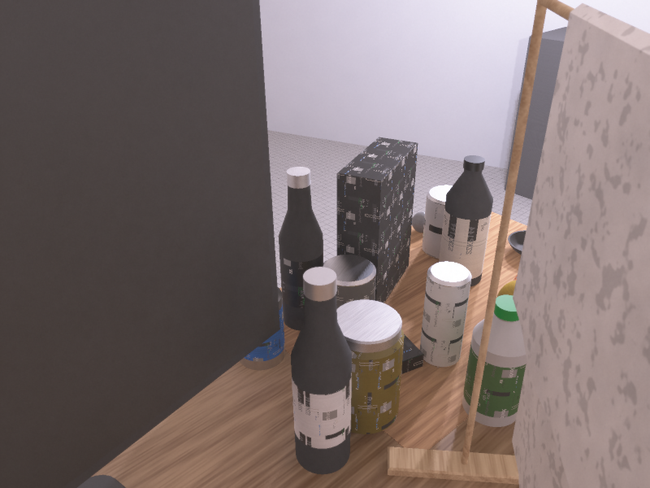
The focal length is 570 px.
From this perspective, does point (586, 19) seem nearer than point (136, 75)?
Yes

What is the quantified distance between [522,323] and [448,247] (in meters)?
0.515

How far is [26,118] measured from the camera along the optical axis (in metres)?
0.341

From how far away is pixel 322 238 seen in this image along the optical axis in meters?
0.753

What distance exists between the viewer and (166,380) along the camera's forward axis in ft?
1.672

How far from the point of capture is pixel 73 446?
44.7cm

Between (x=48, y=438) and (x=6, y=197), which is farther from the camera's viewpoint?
(x=48, y=438)

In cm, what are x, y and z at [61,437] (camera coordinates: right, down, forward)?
(-20.2, 14.9, 43.4)

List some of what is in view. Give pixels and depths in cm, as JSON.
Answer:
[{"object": "bottle", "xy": [467, 219], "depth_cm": 83.2}, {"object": "box", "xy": [379, 209], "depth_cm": 74.1}, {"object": "can", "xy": [444, 313], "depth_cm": 68.8}]

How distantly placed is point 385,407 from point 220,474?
0.623ft

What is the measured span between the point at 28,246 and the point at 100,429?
0.178 meters

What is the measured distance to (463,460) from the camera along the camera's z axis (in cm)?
59.1

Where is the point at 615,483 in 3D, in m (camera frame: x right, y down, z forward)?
(0.110, 0.091, 0.215)

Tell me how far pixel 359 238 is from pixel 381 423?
253mm

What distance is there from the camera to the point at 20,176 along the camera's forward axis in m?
0.349

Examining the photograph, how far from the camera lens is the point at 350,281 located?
714mm

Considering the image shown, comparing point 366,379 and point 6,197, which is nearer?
point 6,197

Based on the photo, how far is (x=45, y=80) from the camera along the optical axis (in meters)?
0.344
